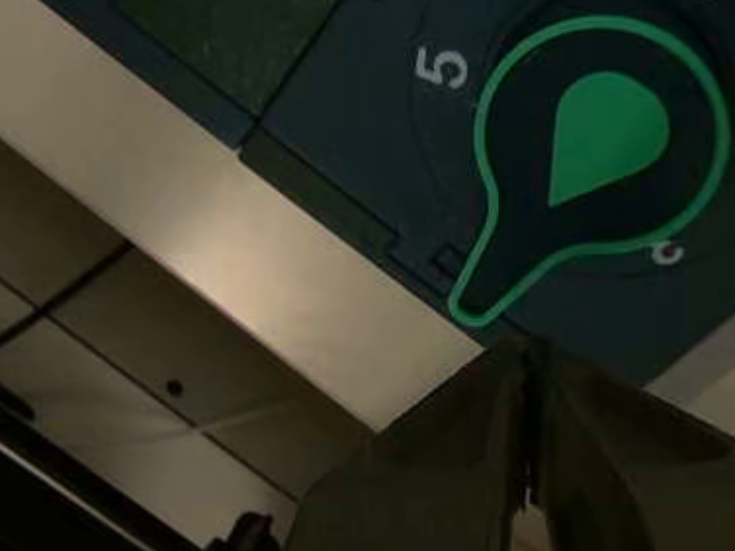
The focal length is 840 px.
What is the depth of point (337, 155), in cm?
17.1
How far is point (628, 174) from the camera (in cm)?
13.8
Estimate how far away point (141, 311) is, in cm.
46.9
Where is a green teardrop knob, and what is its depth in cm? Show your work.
Pixel: (606, 153)
Opposite edges: (514, 46), (610, 253)
Size in pixels = √((610 - 514)² + (253 - 46)²) = 228 px
Actual size ≈ 4.0 cm
Depth = focal length · actual size / size in pixels = 840 · 4.0 / 228 = 14.7 cm
